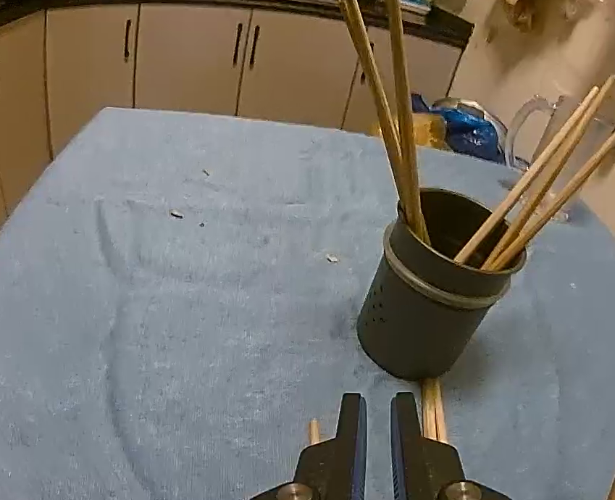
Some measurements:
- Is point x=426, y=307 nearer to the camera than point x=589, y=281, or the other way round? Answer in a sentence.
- The nearer to the camera, of point x=589, y=281 and point x=426, y=307, is point x=426, y=307.
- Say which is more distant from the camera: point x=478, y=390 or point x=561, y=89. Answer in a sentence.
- In this photo, of point x=478, y=390 and point x=561, y=89, the more distant one is point x=561, y=89.
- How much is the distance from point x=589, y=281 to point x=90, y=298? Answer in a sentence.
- The direct distance between point x=589, y=281 and point x=90, y=298 works out to 0.468 m.
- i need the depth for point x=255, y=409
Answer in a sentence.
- The depth of point x=255, y=409 is 0.241 m.
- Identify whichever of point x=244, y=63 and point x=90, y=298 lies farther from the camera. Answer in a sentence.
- Between point x=244, y=63 and point x=90, y=298, the object deeper in the scene is point x=244, y=63.
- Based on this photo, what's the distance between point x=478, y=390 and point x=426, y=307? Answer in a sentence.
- The estimated distance from point x=426, y=307 to point x=478, y=390 is 0.087 m.
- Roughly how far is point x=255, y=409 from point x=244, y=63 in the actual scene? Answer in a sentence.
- The actual distance between point x=255, y=409 and point x=244, y=63 is close to 1.322 m.
